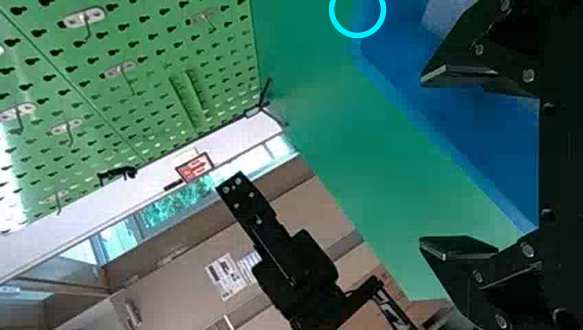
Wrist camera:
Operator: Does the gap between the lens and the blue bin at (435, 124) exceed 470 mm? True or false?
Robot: False.
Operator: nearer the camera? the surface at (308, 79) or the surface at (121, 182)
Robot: The surface at (308, 79).
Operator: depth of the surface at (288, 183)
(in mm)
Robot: Approximately 2585 mm.
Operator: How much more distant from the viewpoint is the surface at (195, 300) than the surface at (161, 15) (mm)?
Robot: Approximately 1387 mm.
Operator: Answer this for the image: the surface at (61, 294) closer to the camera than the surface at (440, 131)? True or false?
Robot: False.
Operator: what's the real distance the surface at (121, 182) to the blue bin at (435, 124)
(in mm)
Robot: Approximately 1280 mm.
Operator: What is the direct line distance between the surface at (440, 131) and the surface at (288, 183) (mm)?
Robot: Approximately 2303 mm.
